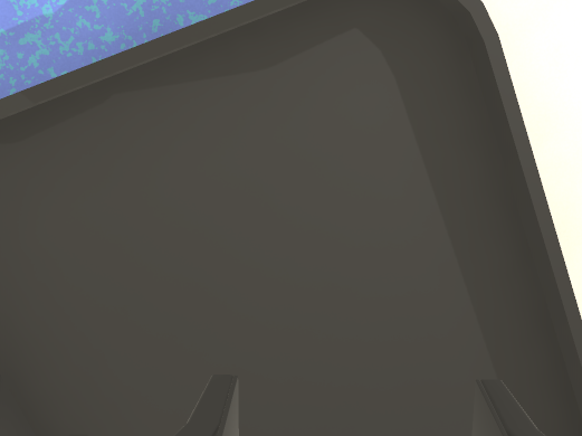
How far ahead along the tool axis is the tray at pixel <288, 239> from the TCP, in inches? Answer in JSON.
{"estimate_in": 2.8}
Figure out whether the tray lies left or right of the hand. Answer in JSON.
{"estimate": "left"}
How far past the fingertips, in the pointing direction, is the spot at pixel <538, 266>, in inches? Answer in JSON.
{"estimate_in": 3.0}
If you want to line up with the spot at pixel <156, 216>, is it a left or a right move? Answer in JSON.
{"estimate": "left"}
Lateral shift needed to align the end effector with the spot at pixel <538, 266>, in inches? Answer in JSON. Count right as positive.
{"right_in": 2.9}
